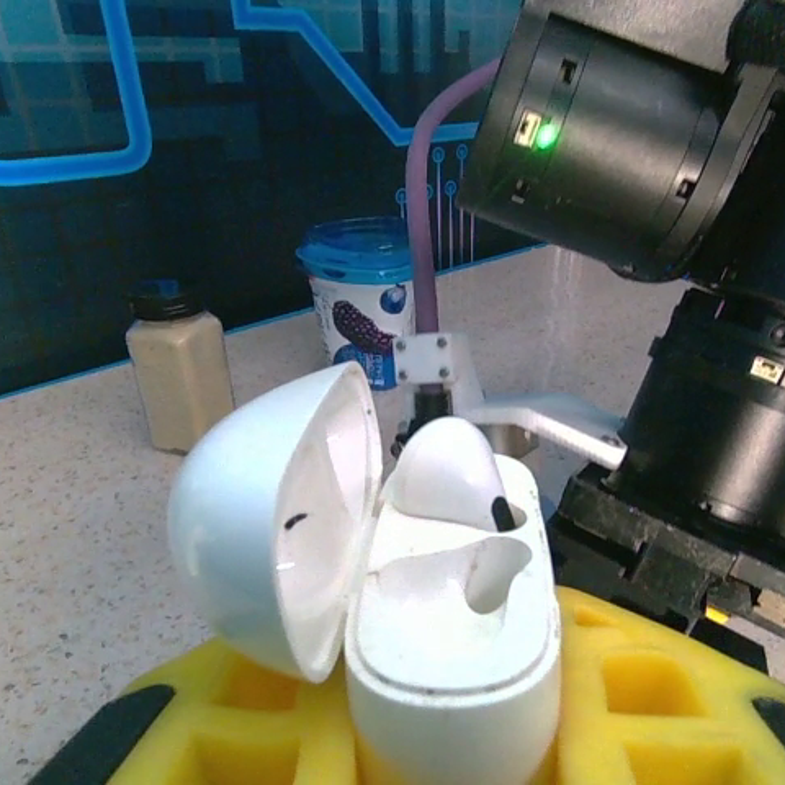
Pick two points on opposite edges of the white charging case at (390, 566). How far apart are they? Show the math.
Real size: about 4.1 cm
Edge pixels: (223, 421), (556, 711)
Size in the image = sqrt((556 - 223)^2 + (711 - 421)^2) = 442 px
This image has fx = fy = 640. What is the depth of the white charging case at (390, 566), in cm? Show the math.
Distance from the camera = focal length * real size / size in the image = 640 * 4.1 / 442 = 5.9 cm
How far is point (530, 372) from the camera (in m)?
0.518
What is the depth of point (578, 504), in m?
0.157
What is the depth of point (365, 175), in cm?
66.6
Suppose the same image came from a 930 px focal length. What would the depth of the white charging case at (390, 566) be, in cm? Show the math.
Distance from the camera = focal length * real size / size in the image = 930 * 4.1 / 442 = 8.6 cm
